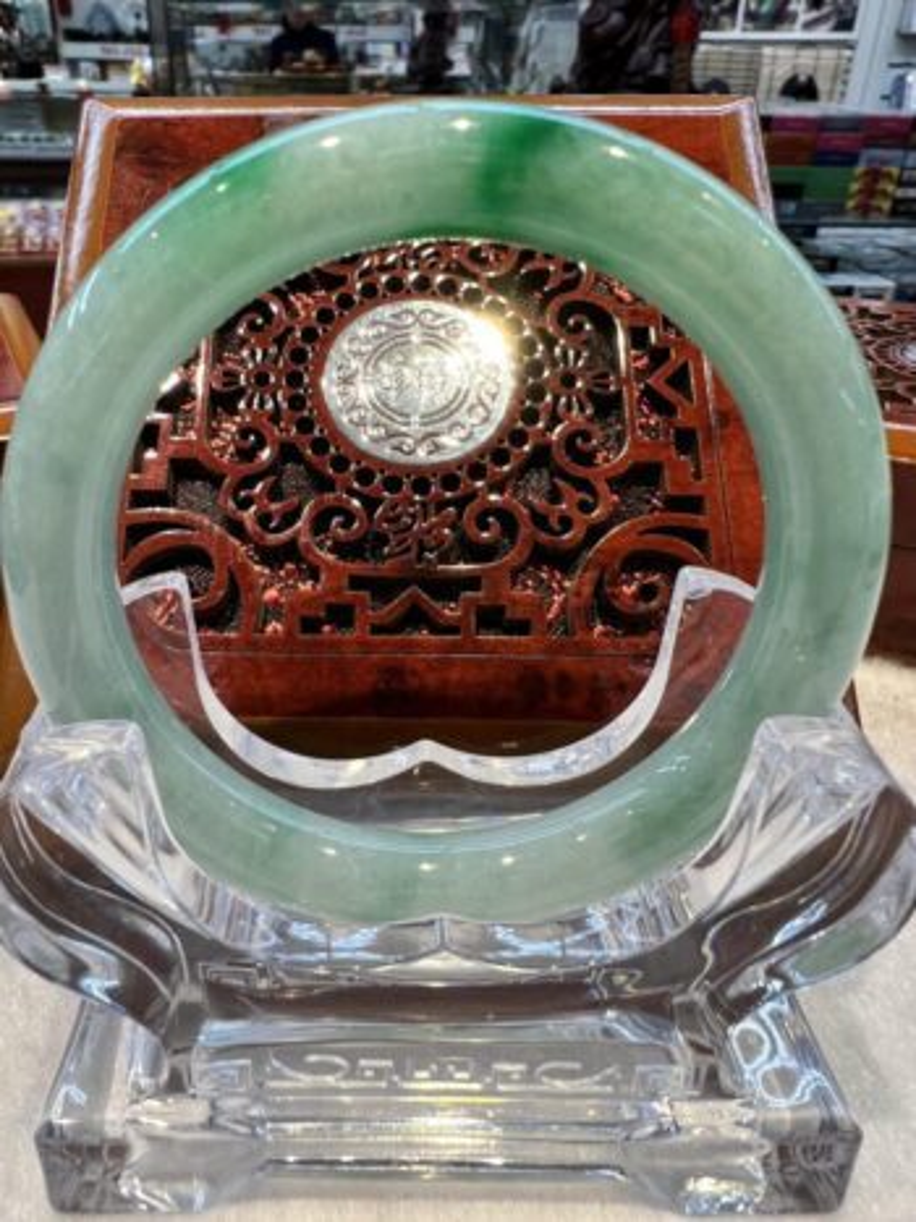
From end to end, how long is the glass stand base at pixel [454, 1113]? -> 7.5 cm.
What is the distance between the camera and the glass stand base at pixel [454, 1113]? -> 16.2 cm.
